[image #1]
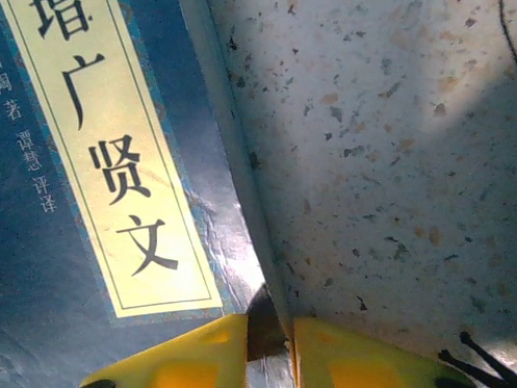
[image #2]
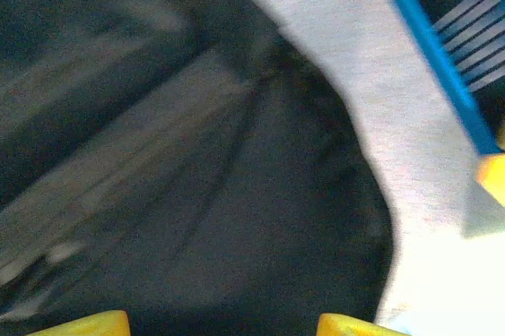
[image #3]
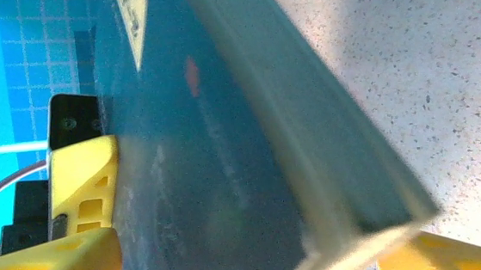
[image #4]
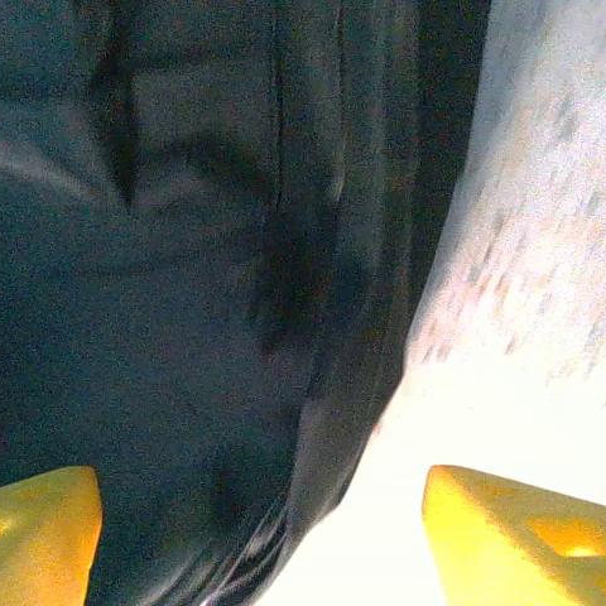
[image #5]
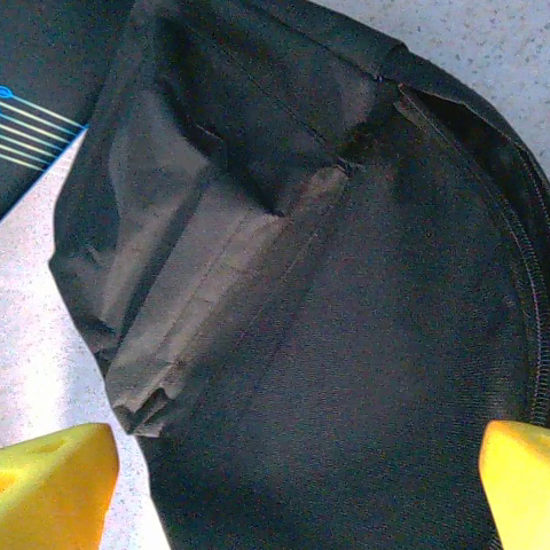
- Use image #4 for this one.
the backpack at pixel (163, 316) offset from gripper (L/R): Left 1.5 in.
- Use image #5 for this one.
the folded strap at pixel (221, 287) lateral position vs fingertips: Left 1.7 in.
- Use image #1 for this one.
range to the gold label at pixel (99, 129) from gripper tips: 2.4 in.
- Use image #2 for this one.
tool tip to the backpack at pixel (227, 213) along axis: 6.0 in.
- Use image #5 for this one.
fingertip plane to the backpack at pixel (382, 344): 4.6 in.
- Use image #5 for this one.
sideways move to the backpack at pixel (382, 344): Right 1.7 in.
